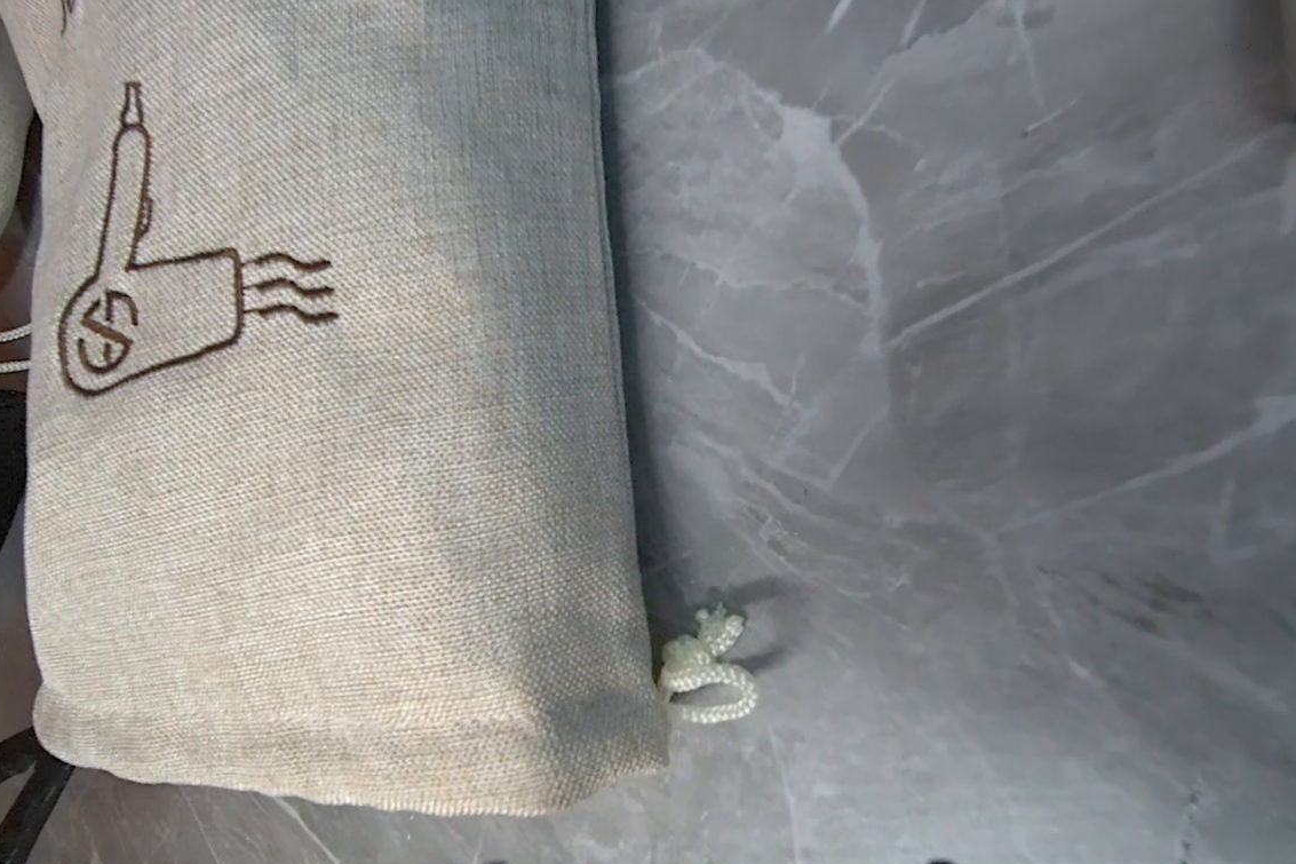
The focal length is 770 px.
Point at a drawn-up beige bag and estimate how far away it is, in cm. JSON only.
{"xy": [339, 567], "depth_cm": 14.8}
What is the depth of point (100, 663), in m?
0.181
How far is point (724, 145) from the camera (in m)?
0.169
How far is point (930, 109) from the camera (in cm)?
14.5
